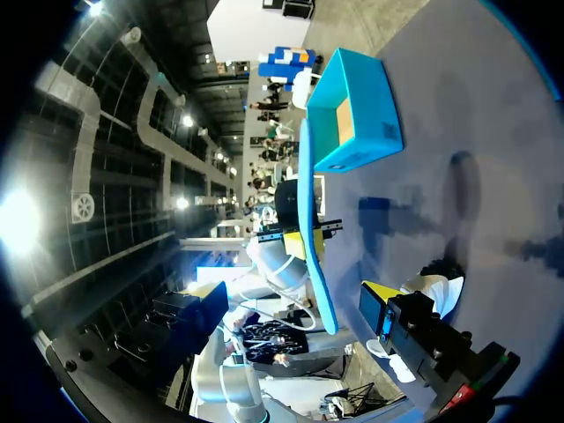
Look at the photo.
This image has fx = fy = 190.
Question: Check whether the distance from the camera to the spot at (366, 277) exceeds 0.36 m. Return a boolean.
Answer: True

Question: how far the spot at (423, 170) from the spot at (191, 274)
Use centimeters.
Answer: Somewhere around 732.4 cm.

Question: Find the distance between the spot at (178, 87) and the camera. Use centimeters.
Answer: Depth: 441.0 cm.

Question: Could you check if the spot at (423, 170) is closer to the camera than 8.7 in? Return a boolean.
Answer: False

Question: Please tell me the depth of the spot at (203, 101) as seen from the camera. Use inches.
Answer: Looks like 232.5 in.

